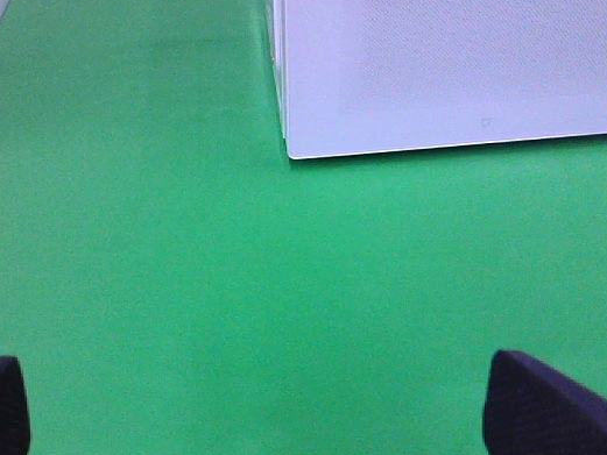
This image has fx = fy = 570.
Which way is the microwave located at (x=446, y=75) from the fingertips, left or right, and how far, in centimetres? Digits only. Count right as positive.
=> 16.6
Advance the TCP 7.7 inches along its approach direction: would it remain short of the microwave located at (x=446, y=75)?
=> Yep.
